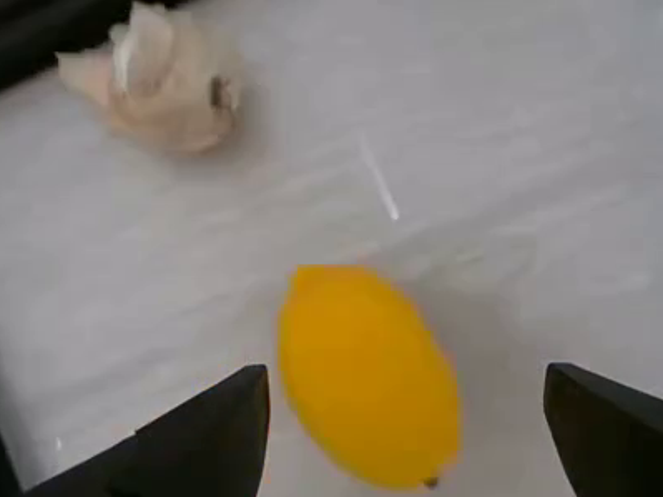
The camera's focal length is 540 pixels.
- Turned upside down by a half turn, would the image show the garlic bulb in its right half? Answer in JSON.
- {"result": "yes"}
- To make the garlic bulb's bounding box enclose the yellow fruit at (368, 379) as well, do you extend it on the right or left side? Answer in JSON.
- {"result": "right"}
